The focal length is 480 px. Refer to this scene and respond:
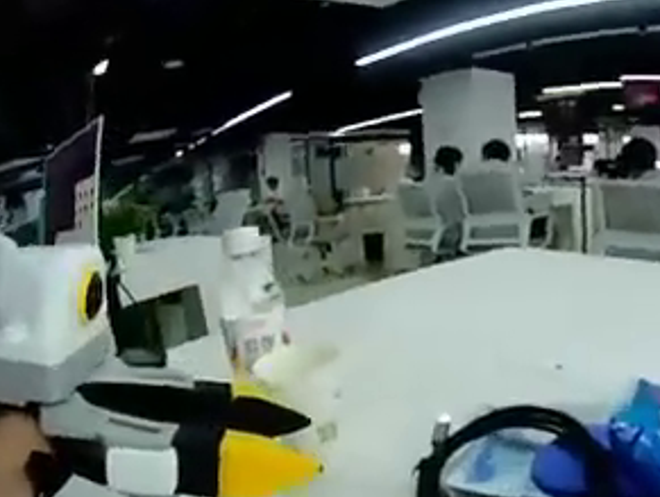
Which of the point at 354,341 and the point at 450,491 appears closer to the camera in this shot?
the point at 450,491

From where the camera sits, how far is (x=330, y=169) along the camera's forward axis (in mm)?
5849

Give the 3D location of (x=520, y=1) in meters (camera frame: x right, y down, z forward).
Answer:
(1.541, -2.368, 3.781)

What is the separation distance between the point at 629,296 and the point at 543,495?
54.2 centimetres

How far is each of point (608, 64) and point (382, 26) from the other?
8.266ft

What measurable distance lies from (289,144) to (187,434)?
595.0 cm

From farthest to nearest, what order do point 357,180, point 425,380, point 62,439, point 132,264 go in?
point 357,180 > point 132,264 > point 425,380 > point 62,439

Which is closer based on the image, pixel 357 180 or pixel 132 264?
pixel 132 264

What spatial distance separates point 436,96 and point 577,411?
526.7cm

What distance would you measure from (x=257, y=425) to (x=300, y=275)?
14.880ft

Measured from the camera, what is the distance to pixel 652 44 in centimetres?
413.6

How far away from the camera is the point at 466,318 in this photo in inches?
25.92

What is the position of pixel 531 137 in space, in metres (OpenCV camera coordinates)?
(2.151, -1.313, 4.940)

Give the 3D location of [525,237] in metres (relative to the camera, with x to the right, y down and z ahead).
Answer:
(1.396, -0.110, 3.290)

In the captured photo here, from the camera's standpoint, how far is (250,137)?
607.9 centimetres

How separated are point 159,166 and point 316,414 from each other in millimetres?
6053

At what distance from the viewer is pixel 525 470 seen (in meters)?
0.273

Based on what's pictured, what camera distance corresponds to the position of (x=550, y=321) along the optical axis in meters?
0.594

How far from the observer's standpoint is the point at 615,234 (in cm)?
249.1

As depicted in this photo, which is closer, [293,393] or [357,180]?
[293,393]

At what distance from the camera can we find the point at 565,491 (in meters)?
0.240

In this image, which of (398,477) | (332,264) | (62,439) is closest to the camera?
(62,439)

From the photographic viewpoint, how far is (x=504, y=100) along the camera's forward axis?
16.257 feet
